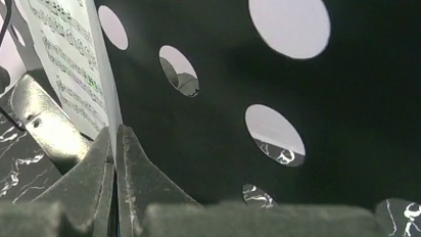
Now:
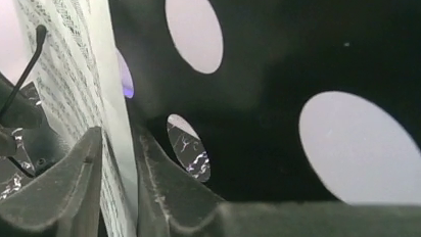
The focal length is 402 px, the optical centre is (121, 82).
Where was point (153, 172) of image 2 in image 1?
on the gripper
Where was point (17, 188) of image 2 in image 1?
[15, 182]
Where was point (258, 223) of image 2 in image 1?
on the gripper
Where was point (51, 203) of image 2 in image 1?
on the gripper
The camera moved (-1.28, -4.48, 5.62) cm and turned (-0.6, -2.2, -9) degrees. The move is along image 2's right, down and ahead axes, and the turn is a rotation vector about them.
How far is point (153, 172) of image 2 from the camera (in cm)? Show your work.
Match in image 1: it moves with the camera, so can't triangulate
Depth by eye ≈ 10.1 cm
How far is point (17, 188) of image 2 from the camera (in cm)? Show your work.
Match in image 1: (15, 182)
Lens distortion: small
With the camera's turn undone = (15, 182) rotated by (0.6, 2.2, 9) degrees = (18, 160)
Shift in y = 160 - 188 = -28 px
Pixels from centre = 160 - 82 = 78 px
Depth = (focal length · move down - pixels from centre · move ahead) / shift = (402 · (-4.48) - 78 · 5.62) / (-28) = (-1800.96 - 438.36) / (-28) = -2239.32 / (-28) = 80.0 cm
